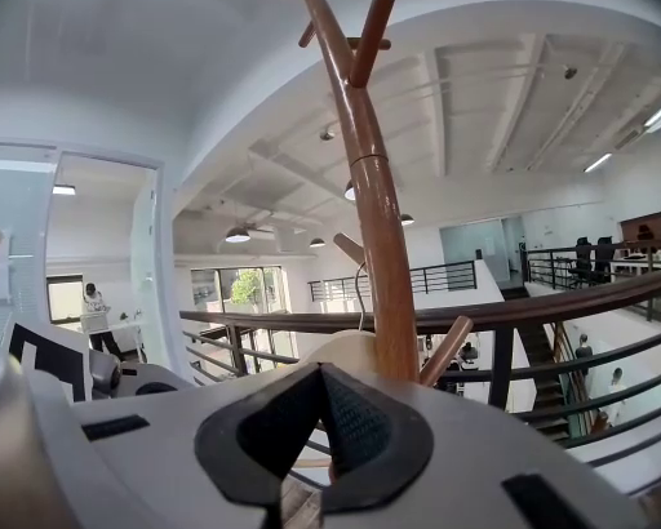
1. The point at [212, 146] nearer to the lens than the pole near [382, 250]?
no
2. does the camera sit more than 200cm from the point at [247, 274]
yes
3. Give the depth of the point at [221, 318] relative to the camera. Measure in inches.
I'd say 51.0in.
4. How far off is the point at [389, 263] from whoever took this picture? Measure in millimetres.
The camera is 138mm from the point at [389, 263].
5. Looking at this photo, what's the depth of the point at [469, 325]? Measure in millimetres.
Looks like 170mm.
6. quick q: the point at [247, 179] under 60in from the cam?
no
